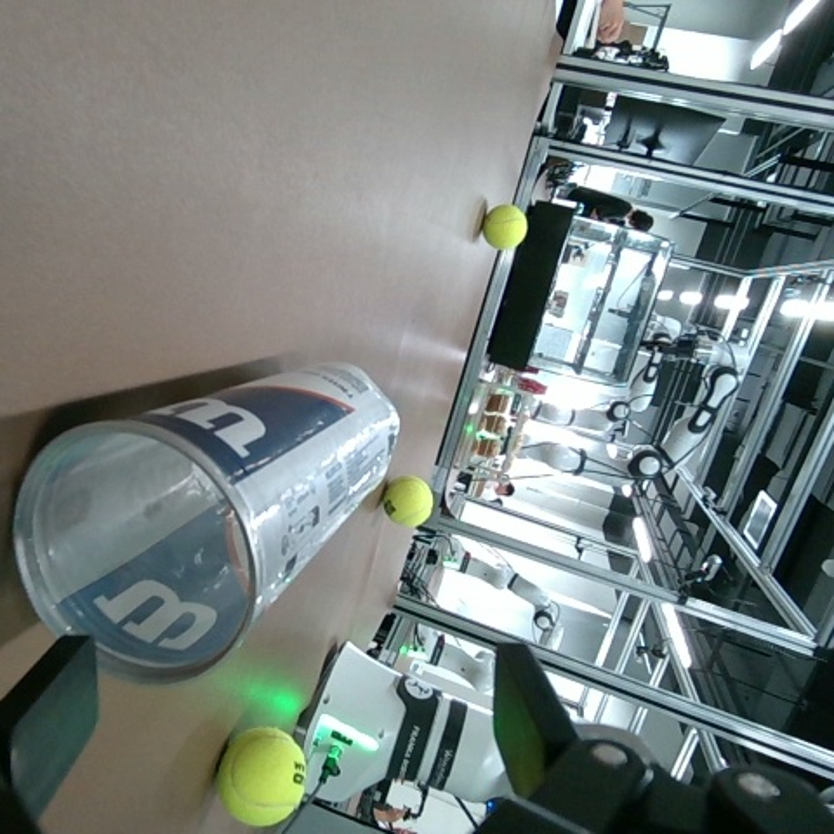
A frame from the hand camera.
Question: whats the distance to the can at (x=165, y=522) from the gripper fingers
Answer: ~4 inches

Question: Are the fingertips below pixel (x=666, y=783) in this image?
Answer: no

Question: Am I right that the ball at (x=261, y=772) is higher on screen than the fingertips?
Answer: no

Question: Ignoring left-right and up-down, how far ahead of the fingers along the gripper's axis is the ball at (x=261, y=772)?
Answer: ~12 inches

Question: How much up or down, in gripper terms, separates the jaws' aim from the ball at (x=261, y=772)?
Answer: down: 8 inches

